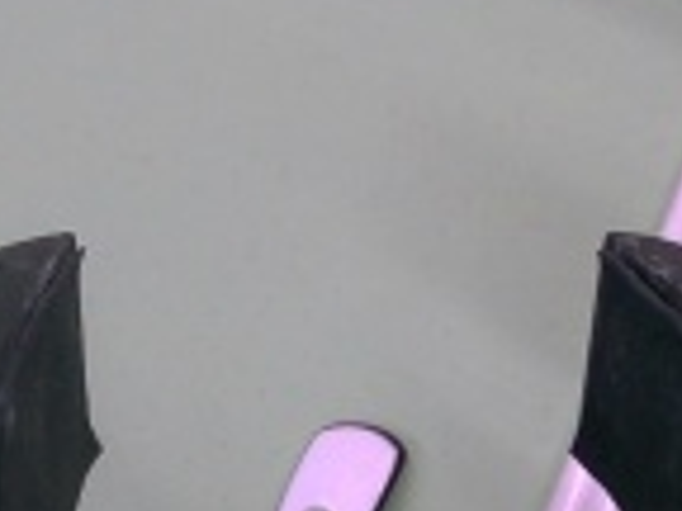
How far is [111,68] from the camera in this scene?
0.233 metres

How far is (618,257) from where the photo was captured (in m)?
0.108

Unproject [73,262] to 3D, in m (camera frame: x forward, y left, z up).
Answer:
(0.106, 0.028, -0.001)

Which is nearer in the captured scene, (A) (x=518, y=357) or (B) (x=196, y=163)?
(A) (x=518, y=357)

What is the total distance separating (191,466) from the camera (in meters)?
0.185

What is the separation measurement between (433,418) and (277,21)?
0.095m

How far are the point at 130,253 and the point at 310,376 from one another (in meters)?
0.050

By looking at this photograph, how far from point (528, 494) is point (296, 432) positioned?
42 millimetres

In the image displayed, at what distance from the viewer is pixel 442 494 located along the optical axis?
168 millimetres

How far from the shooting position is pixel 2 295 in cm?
9.2

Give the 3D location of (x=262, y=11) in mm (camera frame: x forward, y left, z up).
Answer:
(224, 17, 51)

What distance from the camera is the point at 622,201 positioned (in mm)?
179

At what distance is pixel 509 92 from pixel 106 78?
0.301ft

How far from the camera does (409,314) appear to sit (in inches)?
7.21

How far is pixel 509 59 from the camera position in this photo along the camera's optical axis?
19.8 cm

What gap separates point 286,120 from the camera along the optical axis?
210mm

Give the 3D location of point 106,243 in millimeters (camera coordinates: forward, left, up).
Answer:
(213, 49, 2)

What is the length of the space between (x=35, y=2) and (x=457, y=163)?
12.0 centimetres

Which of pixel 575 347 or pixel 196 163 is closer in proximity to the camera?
pixel 575 347

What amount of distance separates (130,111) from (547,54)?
3.50 inches
